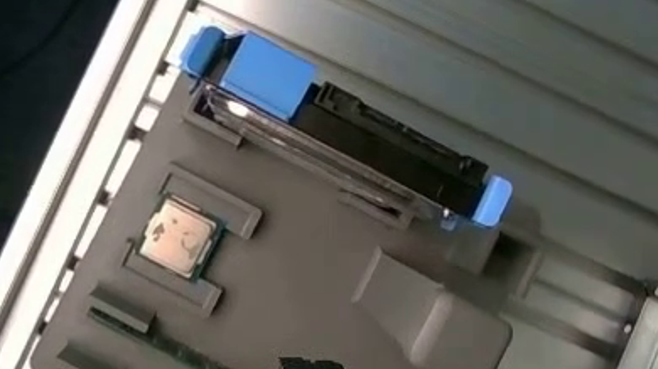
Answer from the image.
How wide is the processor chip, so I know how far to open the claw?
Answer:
4 centimetres.
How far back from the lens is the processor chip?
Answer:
35 centimetres.
